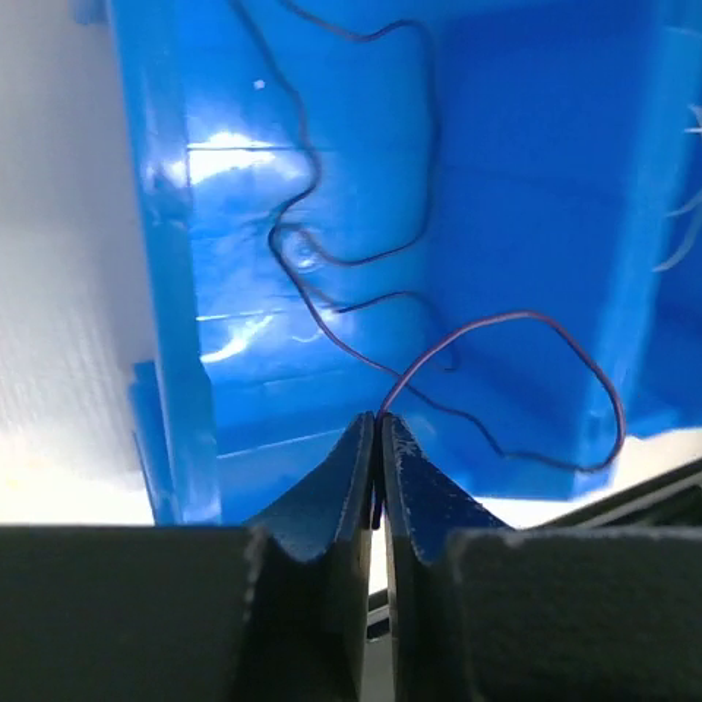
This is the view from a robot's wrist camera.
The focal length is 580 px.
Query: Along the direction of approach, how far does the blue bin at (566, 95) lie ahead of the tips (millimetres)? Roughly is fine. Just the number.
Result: 107
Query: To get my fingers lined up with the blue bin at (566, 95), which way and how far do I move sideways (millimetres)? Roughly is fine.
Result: 62 to the right
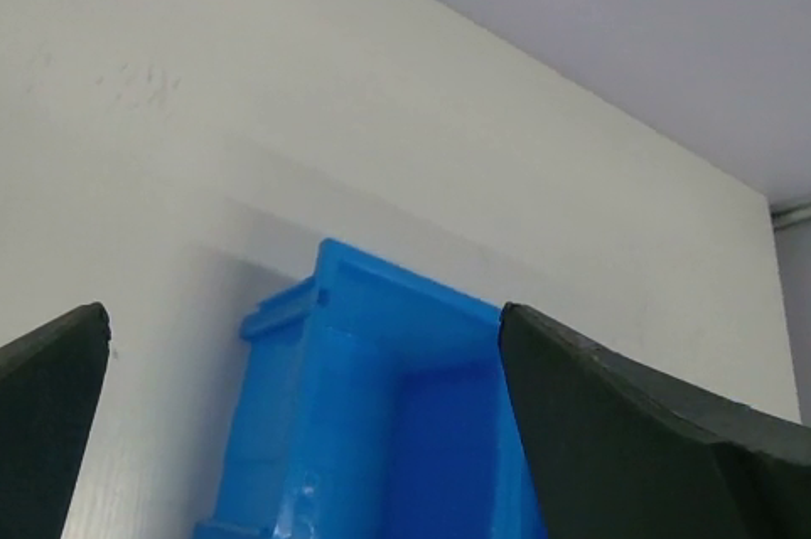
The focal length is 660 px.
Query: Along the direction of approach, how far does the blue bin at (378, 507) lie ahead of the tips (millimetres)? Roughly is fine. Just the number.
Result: 69
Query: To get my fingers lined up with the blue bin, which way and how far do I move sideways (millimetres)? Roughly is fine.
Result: 51 to the right
